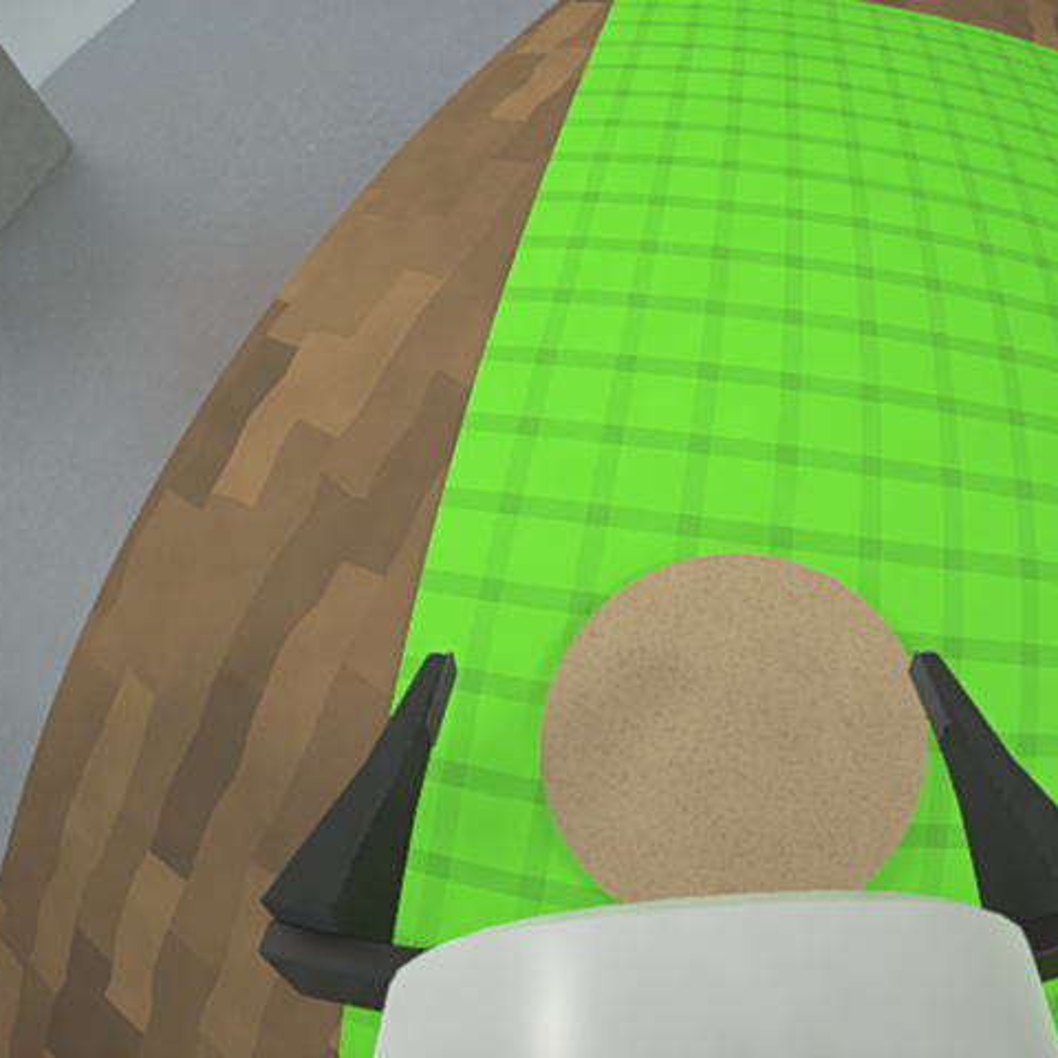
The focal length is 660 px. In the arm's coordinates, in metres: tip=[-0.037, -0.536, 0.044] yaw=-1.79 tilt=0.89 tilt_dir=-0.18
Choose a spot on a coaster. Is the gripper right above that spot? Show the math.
Coaster: at (732, 735)
Going straight down, the gripper lands at: (684, 690)
Error right in the picture ≈ 0.012 m
Error up in the picture ≈ -0.012 m
Picture right, in the arm's axes = (cos(yaw), sin(yaw)) = (cos(-1.79), sin(-1.79)) = (-0.217, -0.976)
Picture up, in the arm's axes = (-sin(yaw), cos(yaw)) = (0.976, -0.217)
Move = error right · picture right + error up · picture up = 0.012 · (-0.217, -0.976) + (-0.012) · (0.976, -0.217) = (-0.014, -0.009) m
Target = tip + move = (-0.037, -0.536) + (-0.014, -0.009) = (-0.051, -0.545) m
Length of the move = √((-0.014)² + (-0.009)²) = 0.017 m
Lined up (within 0.02 m)? 0.017 < 0.02, so yes
